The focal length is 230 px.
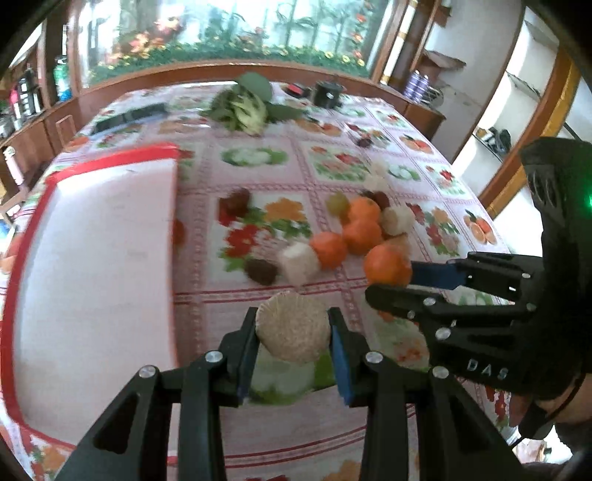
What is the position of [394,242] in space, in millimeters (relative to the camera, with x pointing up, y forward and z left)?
(13, 236, -114)

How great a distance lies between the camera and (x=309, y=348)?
9.6 cm

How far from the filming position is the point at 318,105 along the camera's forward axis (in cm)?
44.9

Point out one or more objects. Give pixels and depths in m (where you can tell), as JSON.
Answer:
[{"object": "black pot", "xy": [328, 94], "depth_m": 0.418}, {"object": "red-rimmed white tray", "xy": [96, 266]}]

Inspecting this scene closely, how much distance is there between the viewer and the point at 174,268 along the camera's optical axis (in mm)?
170

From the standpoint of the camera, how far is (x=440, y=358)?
75 millimetres

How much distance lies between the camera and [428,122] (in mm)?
1190

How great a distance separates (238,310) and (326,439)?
4.58 inches

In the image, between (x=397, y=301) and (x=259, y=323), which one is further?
(x=397, y=301)

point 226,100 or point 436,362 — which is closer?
point 436,362

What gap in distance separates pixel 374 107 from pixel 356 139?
0.878 feet

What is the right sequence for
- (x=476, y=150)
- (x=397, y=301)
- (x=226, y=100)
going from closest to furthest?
1. (x=397, y=301)
2. (x=226, y=100)
3. (x=476, y=150)

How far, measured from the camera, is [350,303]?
18.4 cm

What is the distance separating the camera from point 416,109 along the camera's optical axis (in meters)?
1.095

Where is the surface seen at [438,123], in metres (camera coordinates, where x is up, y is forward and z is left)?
(0.960, 1.203, -1.060)

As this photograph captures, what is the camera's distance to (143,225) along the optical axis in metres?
0.182

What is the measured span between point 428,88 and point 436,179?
1.315 m

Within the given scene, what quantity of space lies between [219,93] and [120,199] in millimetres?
310
